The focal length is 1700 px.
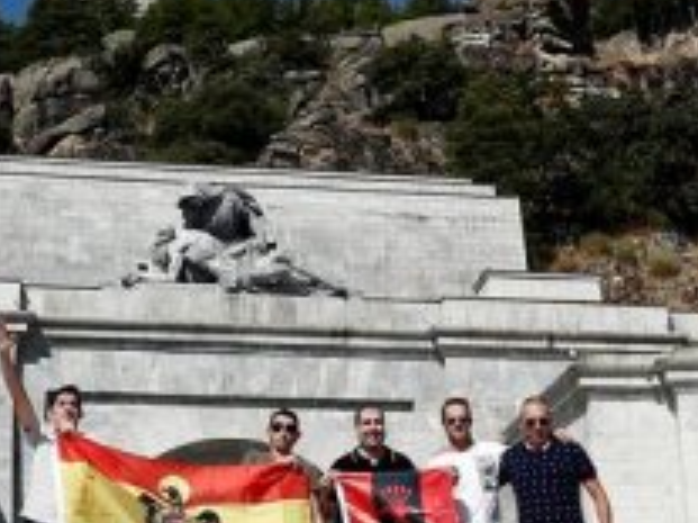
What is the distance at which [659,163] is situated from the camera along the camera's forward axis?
6149 centimetres

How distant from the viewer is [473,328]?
25.0m

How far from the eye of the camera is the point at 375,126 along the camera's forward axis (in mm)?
70362

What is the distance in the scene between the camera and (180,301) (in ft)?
81.5

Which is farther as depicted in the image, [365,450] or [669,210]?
[669,210]

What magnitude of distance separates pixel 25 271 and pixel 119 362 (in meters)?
4.42

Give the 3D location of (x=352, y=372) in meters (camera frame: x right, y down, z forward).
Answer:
(0.06, 1.59, 24.65)

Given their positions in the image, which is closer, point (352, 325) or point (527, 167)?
point (352, 325)

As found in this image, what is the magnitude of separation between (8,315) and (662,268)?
38.4m

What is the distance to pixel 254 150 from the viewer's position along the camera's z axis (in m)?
67.4

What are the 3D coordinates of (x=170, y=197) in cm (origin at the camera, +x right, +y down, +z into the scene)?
(-312, -113, 2987)

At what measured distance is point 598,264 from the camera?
5882 centimetres

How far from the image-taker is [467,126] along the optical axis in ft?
219

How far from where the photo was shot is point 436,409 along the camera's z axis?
24.6m

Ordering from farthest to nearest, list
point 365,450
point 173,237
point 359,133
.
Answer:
point 359,133
point 173,237
point 365,450

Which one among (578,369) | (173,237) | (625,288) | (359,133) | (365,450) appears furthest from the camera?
(359,133)

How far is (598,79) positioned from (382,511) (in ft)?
219

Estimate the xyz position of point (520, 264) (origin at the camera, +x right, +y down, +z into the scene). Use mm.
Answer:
(3042, 57, 29941)

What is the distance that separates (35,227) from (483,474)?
16764 millimetres

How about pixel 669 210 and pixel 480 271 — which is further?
pixel 669 210

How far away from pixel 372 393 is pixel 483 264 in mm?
5919

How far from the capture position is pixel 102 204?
2938 cm

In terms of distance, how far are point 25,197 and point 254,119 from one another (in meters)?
39.6
